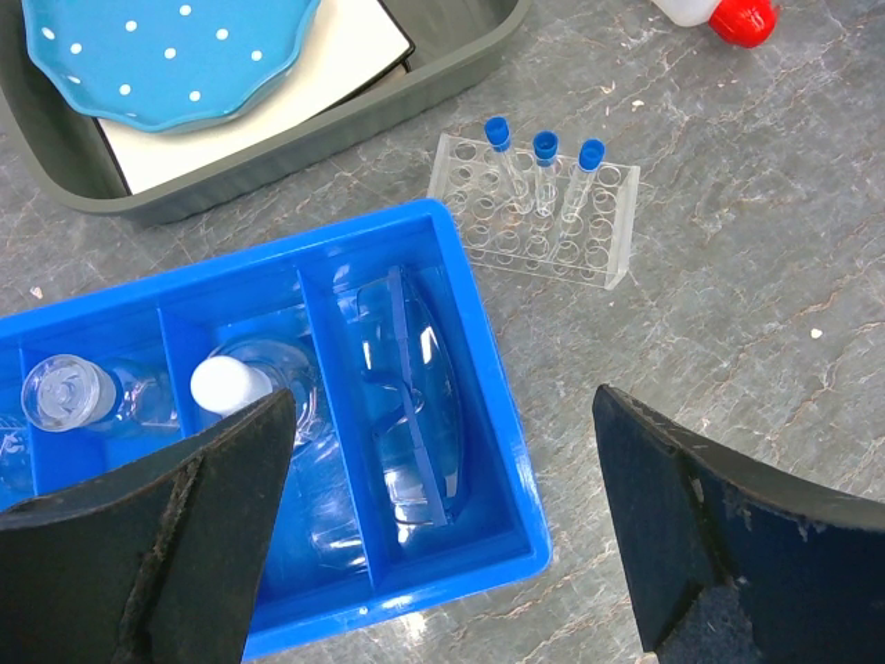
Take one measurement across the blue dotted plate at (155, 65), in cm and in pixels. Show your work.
Actual span ≈ 16.4 cm
Edges: (38, 65), (291, 65)
Apparent span = 291 - 38 = 253 px
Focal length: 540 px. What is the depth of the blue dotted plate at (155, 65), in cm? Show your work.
Depth = focal length × actual span / apparent span = 540 × 16.4 / 253 = 35.0 cm
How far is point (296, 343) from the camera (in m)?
0.324
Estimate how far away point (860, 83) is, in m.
0.396
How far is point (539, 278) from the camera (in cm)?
37.0
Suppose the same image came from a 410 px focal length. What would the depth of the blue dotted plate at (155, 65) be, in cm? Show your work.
Depth = focal length × actual span / apparent span = 410 × 16.4 / 253 = 26.6 cm
